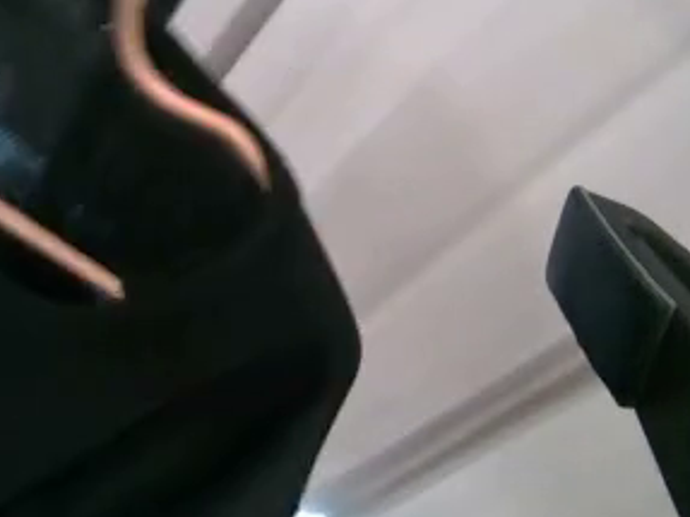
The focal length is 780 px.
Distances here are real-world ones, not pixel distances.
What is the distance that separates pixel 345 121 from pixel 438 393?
1.215 ft

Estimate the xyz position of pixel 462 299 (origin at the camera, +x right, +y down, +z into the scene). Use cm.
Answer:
(13.6, 4.8, 98.5)

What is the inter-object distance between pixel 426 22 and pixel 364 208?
0.794ft

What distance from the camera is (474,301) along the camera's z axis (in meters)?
0.978

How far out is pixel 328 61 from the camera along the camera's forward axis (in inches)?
40.43

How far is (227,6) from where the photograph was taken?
3.633 ft

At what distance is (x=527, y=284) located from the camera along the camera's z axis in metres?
0.934

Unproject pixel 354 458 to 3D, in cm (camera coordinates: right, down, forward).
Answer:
(0.8, 28.5, 114.4)

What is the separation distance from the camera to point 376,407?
1.095m

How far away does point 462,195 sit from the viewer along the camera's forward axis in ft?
3.123

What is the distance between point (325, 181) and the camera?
105.7 centimetres

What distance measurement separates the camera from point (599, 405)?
36.21 inches

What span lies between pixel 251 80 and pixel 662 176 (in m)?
0.552

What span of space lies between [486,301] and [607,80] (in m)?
0.284

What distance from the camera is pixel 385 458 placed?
1.116 m

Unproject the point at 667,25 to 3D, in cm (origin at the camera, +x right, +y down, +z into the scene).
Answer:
(30.2, -22.4, 79.7)
